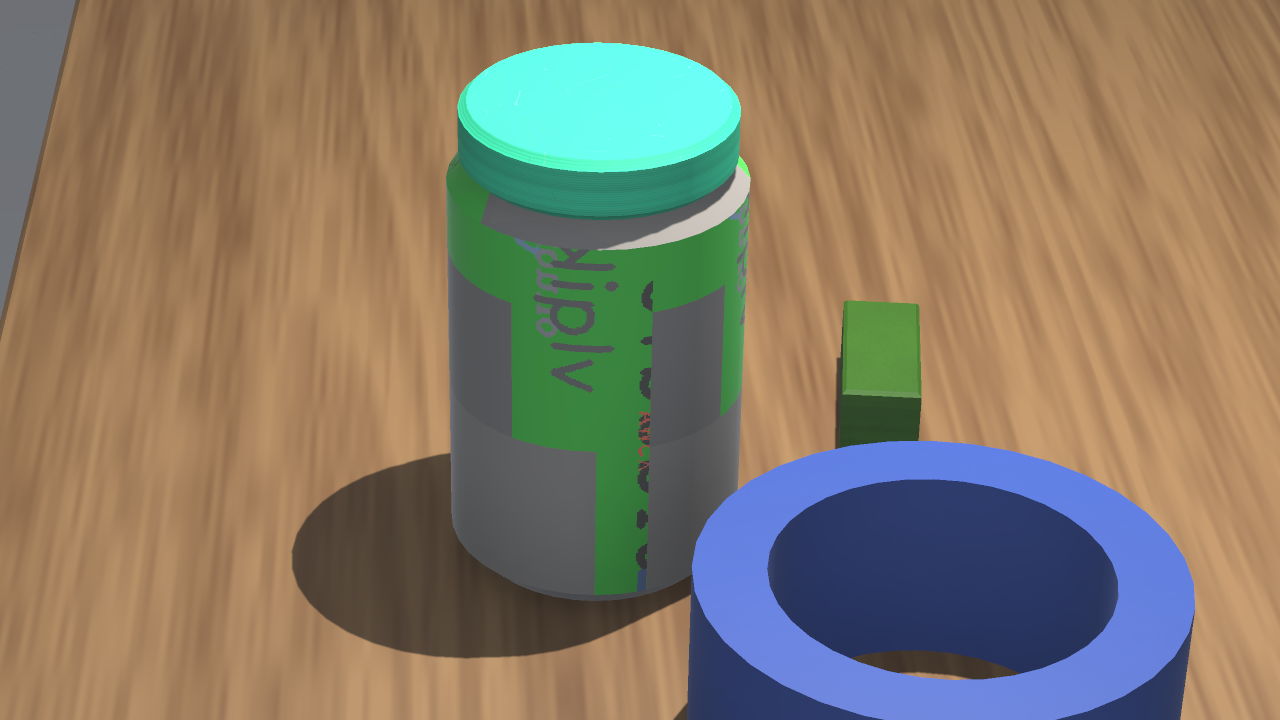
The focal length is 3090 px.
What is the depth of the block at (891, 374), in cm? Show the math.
Real size: about 2.1 cm
Edges: (840, 373), (920, 375)
Size in pixels = sqrt((920 - 840)^2 + (375 - 373)^2) = 80 px
Distance from the camera = focal length * real size / size in pixels = 3090 * 2.1 / 80 = 81.1 cm
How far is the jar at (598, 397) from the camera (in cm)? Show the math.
Real size: about 13.2 cm
Edges: (598, 43), (598, 600)
Size in pixels = 600 - 43 = 557 px
Distance from the camera = focal length * real size / size in pixels = 3090 * 13.2 / 557 = 73.2 cm
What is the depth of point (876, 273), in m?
0.883
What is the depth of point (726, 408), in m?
0.728
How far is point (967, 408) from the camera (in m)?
0.821
